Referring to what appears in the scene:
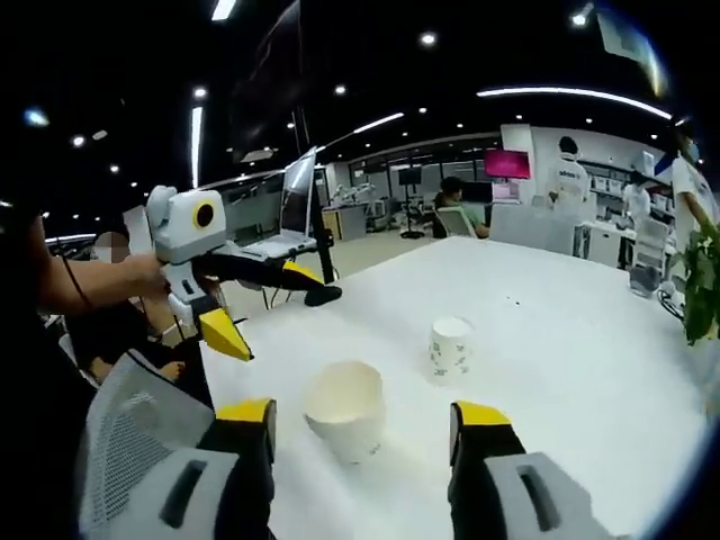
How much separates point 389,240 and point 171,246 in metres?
4.763

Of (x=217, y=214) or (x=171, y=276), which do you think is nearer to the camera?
(x=171, y=276)

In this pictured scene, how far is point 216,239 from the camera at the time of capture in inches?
8.63

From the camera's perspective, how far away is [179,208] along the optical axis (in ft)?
0.541

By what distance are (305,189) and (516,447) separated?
64.7cm

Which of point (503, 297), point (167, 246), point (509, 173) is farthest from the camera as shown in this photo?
point (509, 173)

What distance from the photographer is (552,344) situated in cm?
31.5

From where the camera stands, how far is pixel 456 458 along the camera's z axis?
70 mm

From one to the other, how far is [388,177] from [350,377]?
5.800 meters

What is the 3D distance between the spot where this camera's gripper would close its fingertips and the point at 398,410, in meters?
0.182

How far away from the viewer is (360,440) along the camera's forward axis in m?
0.166

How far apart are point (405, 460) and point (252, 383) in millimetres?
274

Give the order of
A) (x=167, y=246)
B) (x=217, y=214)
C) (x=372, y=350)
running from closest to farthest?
(x=167, y=246) → (x=217, y=214) → (x=372, y=350)

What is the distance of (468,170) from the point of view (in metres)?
4.508

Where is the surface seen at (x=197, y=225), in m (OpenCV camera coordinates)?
(-0.158, -0.064, 0.184)

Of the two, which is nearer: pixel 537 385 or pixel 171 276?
pixel 171 276

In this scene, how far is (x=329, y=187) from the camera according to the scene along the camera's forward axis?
5.477 m

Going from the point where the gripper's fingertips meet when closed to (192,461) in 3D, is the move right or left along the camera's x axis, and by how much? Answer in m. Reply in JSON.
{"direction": "left", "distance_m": 0.064}

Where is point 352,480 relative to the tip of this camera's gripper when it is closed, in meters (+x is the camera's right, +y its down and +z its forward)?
(-0.020, 0.143, 0.062)

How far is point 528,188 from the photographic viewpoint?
11.935ft

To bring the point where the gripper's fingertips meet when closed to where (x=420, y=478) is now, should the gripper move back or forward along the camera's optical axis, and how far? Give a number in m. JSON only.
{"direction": "forward", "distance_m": 0.054}

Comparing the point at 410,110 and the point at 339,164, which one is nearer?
the point at 410,110

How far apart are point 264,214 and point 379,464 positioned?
19.483 feet

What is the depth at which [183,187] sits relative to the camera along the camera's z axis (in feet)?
14.314

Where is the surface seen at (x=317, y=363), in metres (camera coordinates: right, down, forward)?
(-0.073, 0.124, 0.387)

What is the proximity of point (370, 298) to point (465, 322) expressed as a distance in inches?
12.83

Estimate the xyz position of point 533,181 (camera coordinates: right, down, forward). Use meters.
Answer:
(3.557, -2.259, 3.527)
